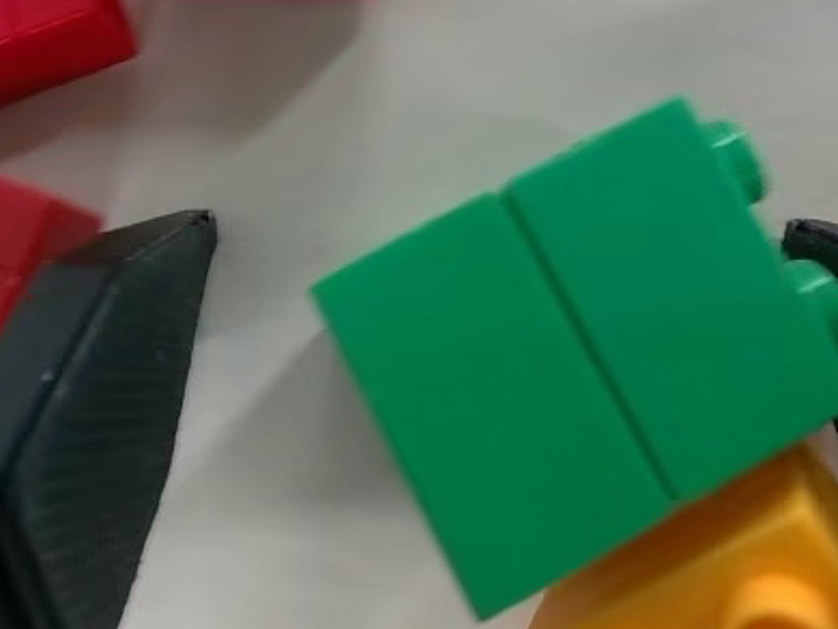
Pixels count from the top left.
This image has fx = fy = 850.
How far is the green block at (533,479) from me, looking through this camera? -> Close to 2.9 in.
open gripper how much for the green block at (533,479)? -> I'd say 0.7 in.
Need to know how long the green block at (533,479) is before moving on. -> 1.3 in, roughly.
